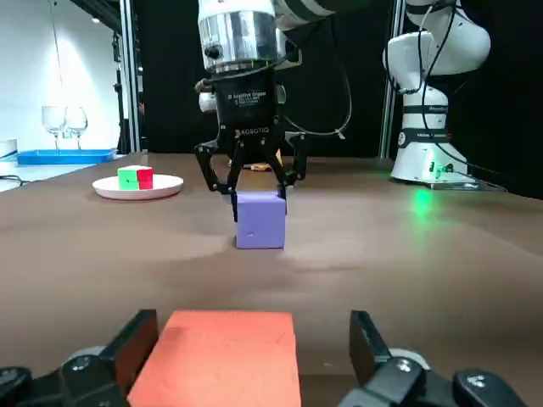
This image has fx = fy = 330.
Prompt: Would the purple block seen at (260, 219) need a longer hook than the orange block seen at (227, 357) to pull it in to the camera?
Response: Yes.

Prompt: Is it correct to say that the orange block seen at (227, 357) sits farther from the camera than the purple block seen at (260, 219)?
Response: No.

